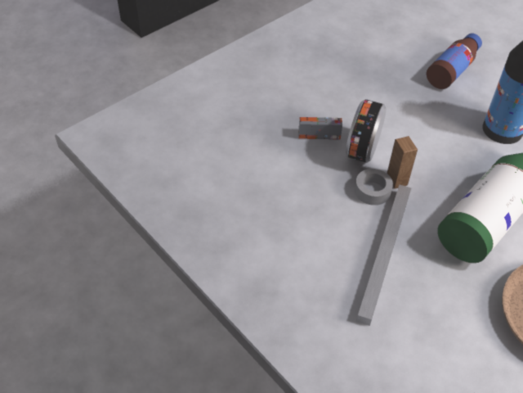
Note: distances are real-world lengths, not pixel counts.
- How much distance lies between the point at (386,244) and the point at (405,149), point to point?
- 129 millimeters
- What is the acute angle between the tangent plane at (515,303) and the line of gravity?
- 90°
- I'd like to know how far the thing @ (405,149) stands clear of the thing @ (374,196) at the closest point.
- 5 millimeters
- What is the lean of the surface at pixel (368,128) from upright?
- 50°
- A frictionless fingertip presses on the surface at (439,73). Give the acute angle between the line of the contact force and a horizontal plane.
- 0°
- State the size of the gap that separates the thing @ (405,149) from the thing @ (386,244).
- 5 millimeters
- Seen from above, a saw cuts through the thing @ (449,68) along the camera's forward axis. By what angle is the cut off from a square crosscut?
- 51°
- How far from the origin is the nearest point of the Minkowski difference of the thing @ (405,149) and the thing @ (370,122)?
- 27 millimeters
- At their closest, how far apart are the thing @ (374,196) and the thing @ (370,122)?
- 11 millimeters
